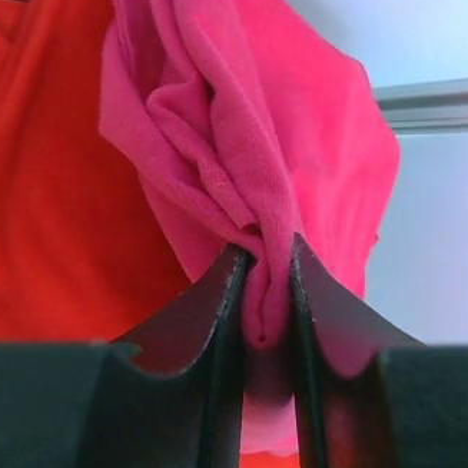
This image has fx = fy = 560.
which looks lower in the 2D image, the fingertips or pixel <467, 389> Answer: Pixel <467, 389>.
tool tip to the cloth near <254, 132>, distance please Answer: 3.1 centimeters.
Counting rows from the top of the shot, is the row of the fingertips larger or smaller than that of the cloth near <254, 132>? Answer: Larger.
